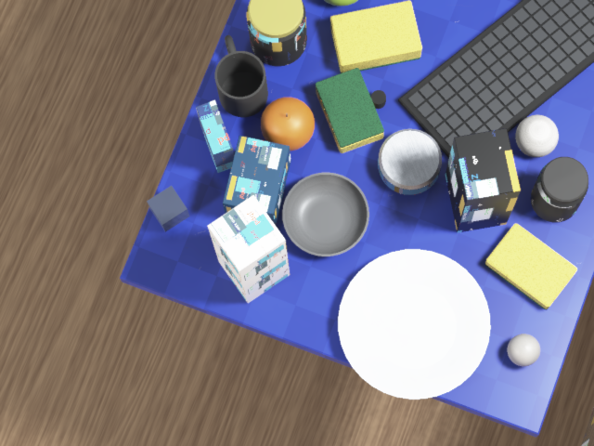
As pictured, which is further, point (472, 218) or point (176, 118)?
point (176, 118)

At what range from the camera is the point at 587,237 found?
211.5 centimetres

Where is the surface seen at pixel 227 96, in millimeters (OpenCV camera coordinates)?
(-92, -168, 2095)

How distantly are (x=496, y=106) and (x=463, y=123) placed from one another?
0.164 ft

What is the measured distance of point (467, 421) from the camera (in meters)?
2.833

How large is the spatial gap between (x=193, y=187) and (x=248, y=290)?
0.191 meters

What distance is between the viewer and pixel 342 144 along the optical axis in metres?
2.121

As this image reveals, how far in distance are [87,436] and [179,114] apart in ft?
2.053

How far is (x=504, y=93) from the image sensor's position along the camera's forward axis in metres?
2.150

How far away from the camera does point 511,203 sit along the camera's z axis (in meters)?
2.011

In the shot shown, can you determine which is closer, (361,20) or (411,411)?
(361,20)

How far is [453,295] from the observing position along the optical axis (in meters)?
2.091

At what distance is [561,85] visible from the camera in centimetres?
215.4

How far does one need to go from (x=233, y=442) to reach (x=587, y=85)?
102.2 cm

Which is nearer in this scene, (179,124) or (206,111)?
(206,111)

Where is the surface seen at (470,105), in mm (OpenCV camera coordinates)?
(235, -160, 2147)

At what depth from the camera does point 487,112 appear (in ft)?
7.034

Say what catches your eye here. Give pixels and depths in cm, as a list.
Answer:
- mug (240, 82): 217.7 cm
- box (250, 248): 191.9 cm
